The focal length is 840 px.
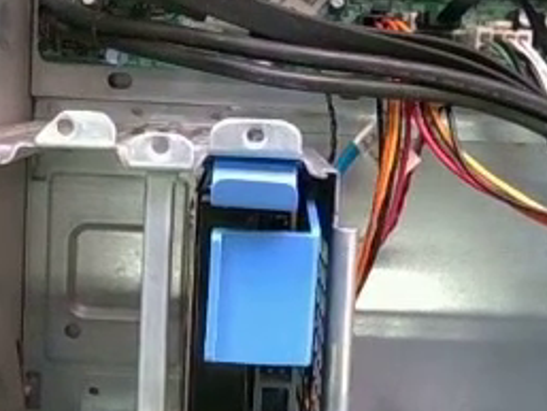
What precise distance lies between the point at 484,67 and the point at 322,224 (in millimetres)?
93

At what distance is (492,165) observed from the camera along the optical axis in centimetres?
32.1

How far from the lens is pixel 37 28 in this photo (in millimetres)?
290

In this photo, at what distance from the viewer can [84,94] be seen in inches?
11.87

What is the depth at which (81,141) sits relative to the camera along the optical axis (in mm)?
158

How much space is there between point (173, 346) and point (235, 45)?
3.56 inches

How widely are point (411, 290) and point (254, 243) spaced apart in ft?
0.565

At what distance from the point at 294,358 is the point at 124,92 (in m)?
0.163

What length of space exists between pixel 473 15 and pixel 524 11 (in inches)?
0.93

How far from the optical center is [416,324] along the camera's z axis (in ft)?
1.069

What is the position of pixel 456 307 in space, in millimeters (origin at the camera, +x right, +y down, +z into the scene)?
(70, 39, 326)

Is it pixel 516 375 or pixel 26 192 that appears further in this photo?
pixel 516 375

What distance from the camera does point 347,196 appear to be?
0.319m

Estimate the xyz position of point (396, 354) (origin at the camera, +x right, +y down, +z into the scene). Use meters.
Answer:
(0.047, 0.056, 0.327)

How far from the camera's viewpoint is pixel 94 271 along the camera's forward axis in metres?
0.317

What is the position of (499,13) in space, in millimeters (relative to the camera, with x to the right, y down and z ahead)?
(79, -67, 293)

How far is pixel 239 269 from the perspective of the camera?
0.164 metres

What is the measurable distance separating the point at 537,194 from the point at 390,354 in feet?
0.272

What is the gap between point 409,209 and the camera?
0.321 meters
